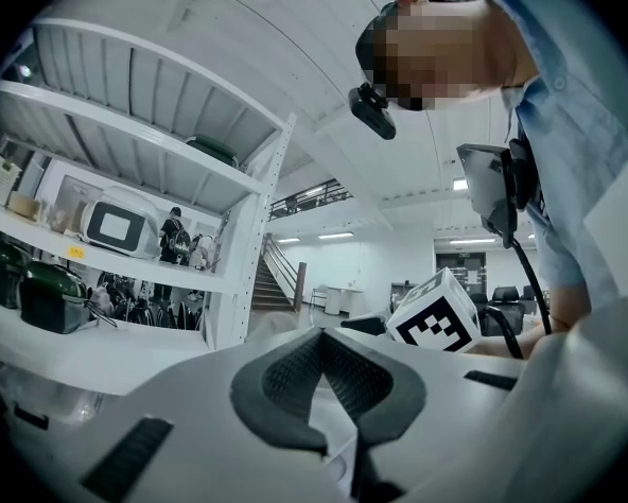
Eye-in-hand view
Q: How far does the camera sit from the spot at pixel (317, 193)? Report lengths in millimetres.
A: 4528 millimetres
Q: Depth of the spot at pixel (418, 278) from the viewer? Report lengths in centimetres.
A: 324.7 centimetres
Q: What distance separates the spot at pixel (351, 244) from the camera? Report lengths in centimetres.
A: 452.1 centimetres
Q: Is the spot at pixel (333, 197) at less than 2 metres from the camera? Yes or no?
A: no
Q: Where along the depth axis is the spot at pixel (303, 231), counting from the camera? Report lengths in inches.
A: 205.3 inches
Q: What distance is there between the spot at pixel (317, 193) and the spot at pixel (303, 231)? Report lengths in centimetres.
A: 132.8 centimetres
